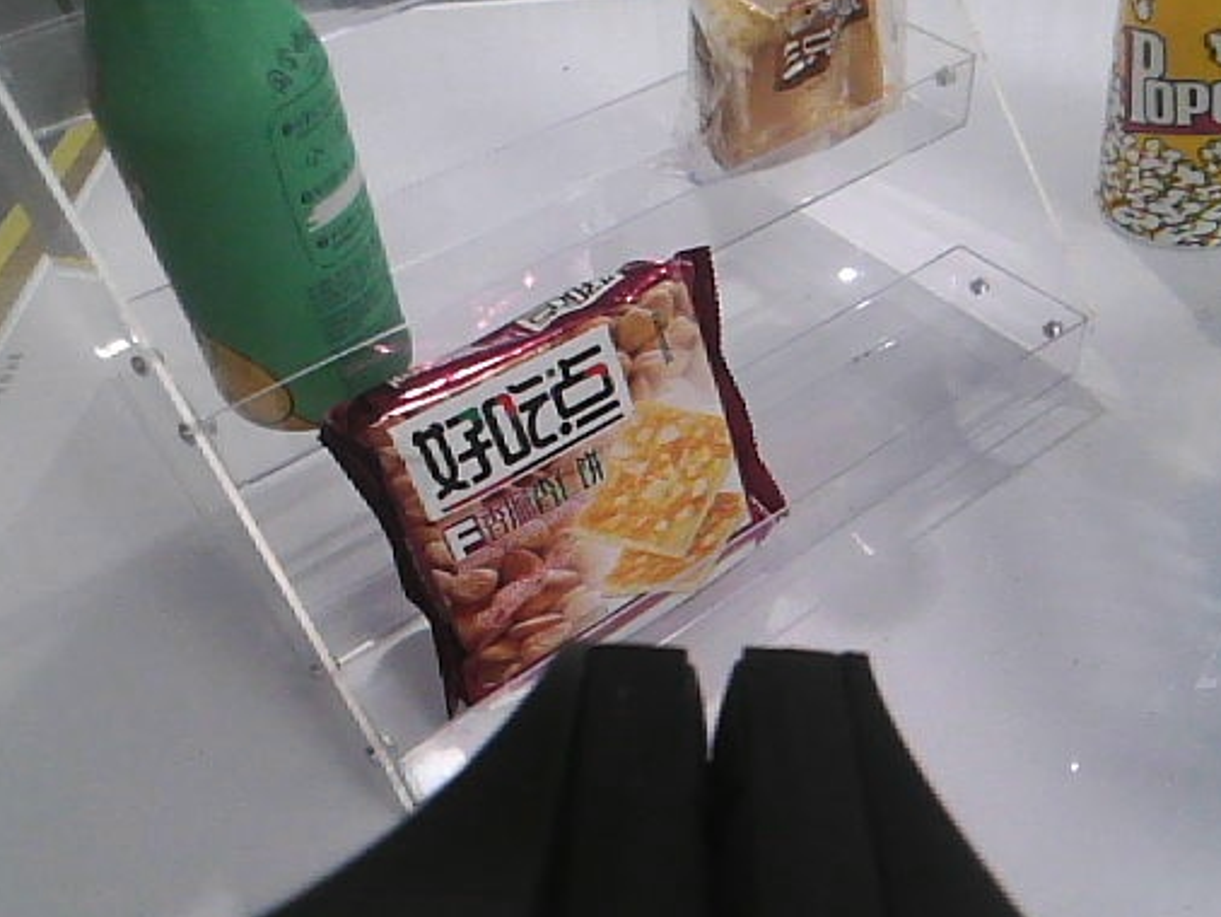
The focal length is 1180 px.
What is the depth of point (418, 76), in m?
0.792
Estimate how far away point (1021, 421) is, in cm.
52.7
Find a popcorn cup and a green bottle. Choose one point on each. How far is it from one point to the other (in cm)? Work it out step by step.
Popcorn cup: at (1214, 8), depth: about 51.4 cm
Green bottle: at (218, 112), depth: about 31.9 cm
Difference in the image plane: about 36.2 cm
Depth difference = 51.4 - 31.9 = 19.5 cm
Distance = sqrt(difference in the image plane^2 + depth difference^2) = sqrt(36.2^2 + 19.5^2) = 41.1 cm
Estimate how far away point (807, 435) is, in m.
0.528
